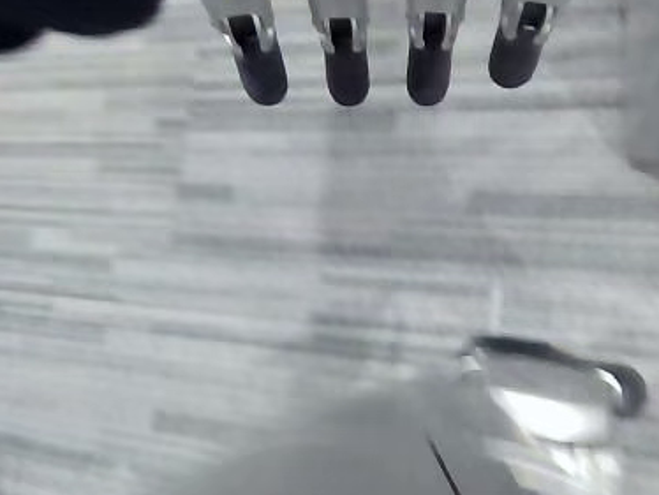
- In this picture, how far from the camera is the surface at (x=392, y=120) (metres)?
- 0.682 metres.
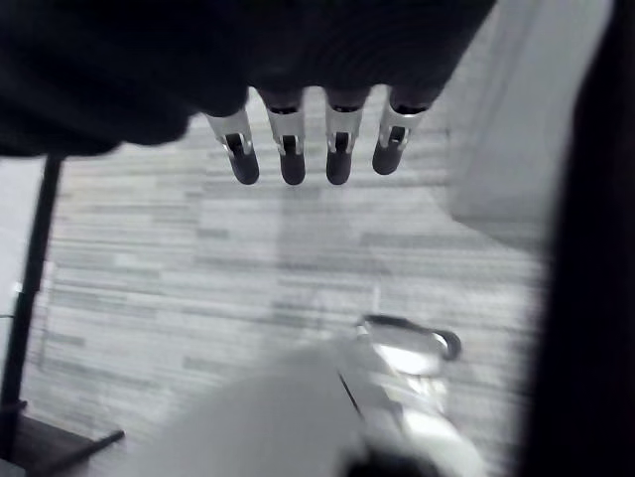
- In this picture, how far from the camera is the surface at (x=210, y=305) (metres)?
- 0.695 metres.
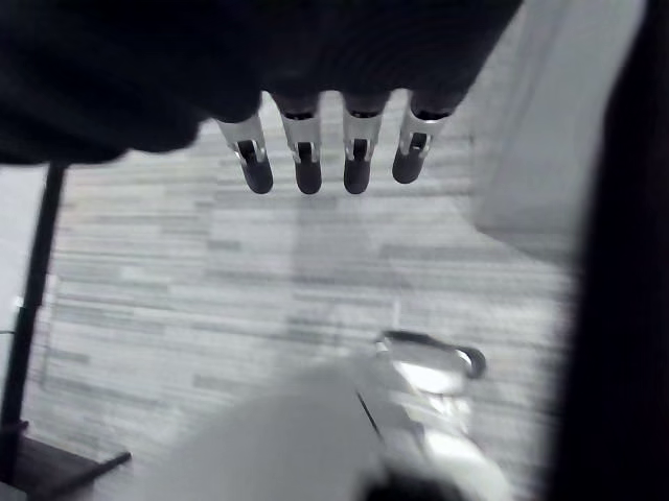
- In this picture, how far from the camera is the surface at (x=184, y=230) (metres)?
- 0.816 metres.
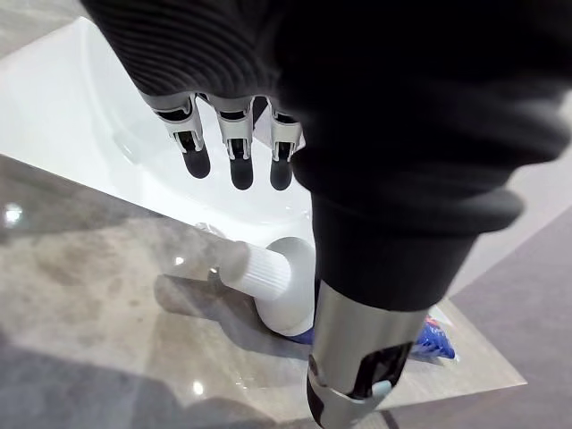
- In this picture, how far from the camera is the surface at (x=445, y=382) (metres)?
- 0.245 metres.
